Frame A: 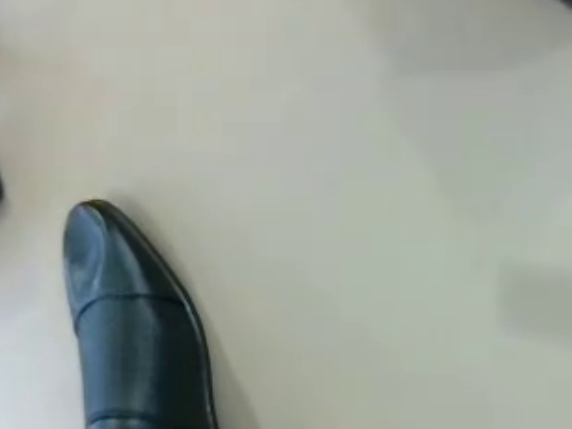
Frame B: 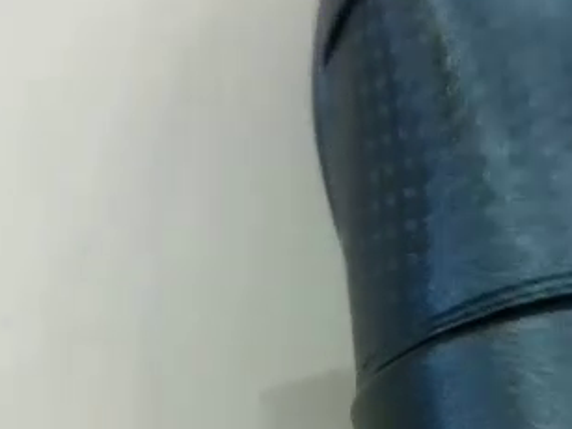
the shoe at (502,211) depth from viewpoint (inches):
4.0
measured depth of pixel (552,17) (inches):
4.5
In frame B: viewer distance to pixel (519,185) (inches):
4.1
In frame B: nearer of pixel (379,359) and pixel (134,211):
pixel (379,359)
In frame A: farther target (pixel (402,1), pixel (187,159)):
pixel (187,159)
